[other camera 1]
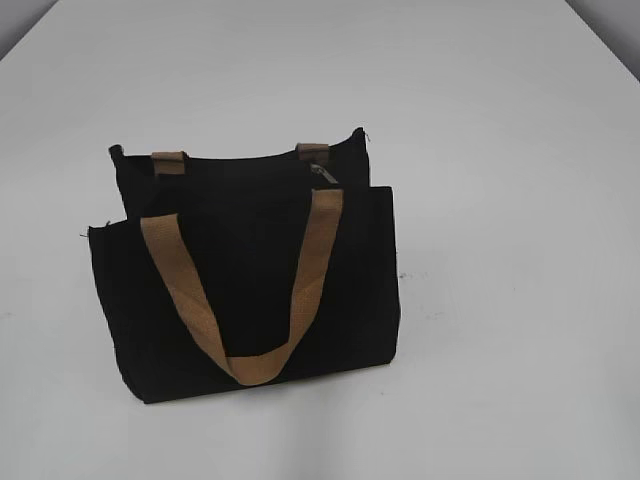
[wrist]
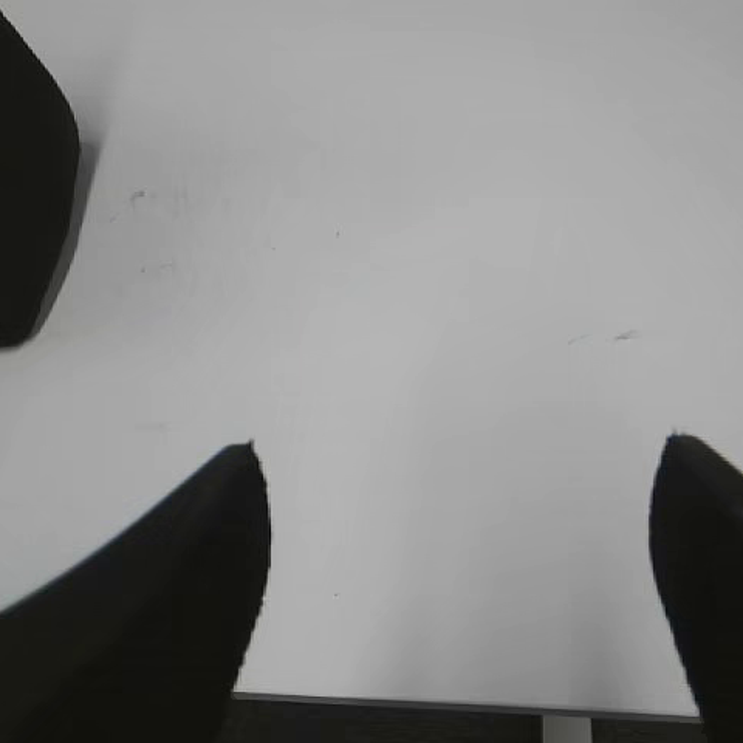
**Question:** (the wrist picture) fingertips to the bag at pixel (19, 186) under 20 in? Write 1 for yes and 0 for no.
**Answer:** 1

